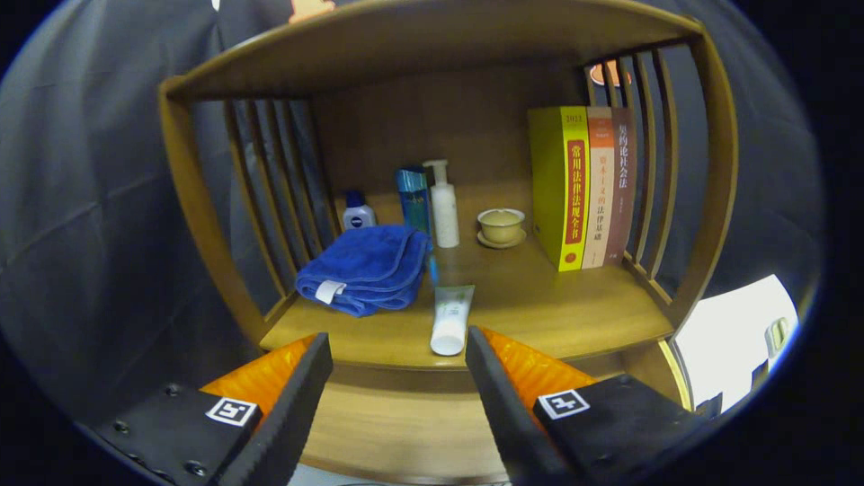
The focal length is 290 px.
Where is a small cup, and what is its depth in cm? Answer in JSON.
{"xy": [499, 220], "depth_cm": 52.6}
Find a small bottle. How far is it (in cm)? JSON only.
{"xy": [359, 218], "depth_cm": 62.2}
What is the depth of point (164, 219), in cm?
67.2
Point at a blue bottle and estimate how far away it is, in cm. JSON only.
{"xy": [411, 175], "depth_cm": 52.4}
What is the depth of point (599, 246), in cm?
39.7
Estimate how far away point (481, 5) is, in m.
0.191
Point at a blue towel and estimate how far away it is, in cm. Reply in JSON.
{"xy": [371, 260], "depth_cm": 43.2}
